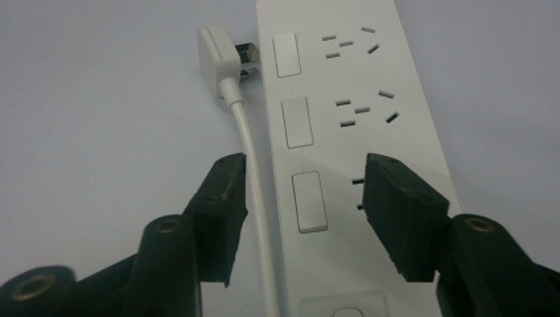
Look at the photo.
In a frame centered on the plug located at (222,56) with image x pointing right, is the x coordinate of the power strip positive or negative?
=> Positive.
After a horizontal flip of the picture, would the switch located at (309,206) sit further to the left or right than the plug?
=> Left.
